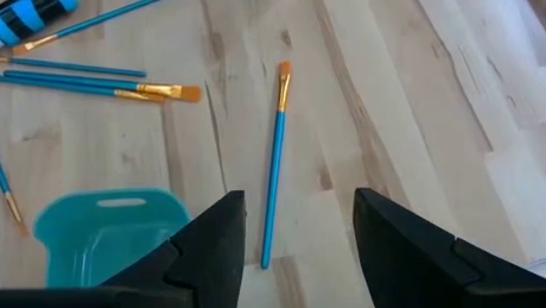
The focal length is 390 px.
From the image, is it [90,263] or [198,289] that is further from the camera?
[90,263]

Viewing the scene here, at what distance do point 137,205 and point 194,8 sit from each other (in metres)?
0.21

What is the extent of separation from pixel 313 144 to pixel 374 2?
16.9 cm

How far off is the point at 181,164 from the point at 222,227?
25.5cm

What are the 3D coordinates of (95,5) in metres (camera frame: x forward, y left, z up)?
(0.383, 0.179, 0.150)

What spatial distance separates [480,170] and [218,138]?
224 millimetres

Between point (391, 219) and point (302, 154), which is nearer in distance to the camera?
point (391, 219)

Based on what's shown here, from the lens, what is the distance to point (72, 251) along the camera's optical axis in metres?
0.28

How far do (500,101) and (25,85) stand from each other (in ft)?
1.43

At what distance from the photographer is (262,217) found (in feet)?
1.02

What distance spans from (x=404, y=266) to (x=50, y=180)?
0.32 metres

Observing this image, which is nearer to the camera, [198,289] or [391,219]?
[198,289]

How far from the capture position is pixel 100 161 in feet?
1.07

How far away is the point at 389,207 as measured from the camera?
0.302 feet

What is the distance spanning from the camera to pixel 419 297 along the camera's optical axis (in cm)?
7.1

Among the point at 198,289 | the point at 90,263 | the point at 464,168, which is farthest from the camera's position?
the point at 464,168

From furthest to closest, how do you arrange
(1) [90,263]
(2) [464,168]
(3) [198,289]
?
1. (2) [464,168]
2. (1) [90,263]
3. (3) [198,289]

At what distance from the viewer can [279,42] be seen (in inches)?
14.57

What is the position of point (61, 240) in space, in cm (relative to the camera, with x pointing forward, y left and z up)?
(27.0, 14.8, -6.0)

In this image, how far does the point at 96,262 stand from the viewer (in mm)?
294

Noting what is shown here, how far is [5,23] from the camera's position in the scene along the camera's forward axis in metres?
0.34

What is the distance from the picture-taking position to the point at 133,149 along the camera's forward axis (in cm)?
33.1

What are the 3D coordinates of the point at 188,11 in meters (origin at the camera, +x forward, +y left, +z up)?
(0.382, 0.085, 0.142)
